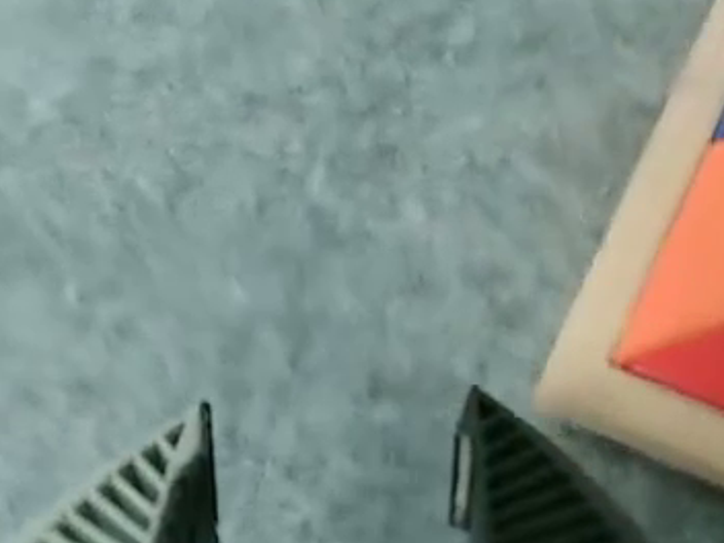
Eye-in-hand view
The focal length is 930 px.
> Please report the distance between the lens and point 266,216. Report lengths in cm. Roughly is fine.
17 cm
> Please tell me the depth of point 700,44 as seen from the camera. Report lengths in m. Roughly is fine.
0.17 m
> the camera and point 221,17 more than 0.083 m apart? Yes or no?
yes
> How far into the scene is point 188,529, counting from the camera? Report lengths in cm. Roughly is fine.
11 cm
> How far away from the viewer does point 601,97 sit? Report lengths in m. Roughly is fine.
0.18 m
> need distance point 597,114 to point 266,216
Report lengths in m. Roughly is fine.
0.06 m
